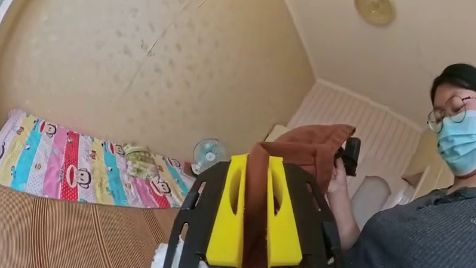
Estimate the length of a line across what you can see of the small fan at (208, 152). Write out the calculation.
Physical span: about 34.1 cm
Opposite edges: (194, 160), (221, 145)
Apparent span = sqrt((221 - 194)^2 + (160 - 145)^2) = 31 px
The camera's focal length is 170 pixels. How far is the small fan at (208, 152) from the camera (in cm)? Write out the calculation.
Distance from the camera = focal length * physical span / apparent span = 170 * 34.1 / 31 = 187.0 cm
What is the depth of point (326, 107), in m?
2.856
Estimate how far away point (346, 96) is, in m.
2.778
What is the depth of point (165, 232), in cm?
83.2
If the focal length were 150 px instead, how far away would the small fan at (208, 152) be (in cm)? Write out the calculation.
Distance from the camera = focal length * physical span / apparent span = 150 * 34.1 / 31 = 165.0 cm
